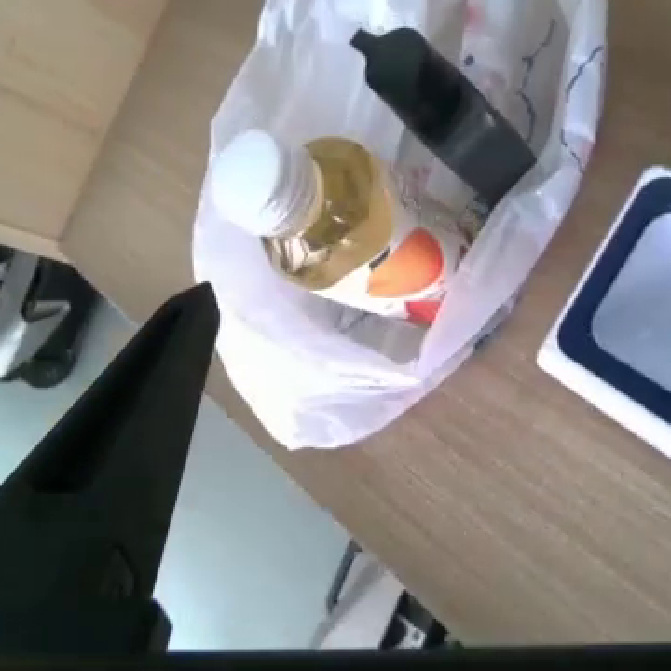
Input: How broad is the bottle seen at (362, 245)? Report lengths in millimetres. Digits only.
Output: 69
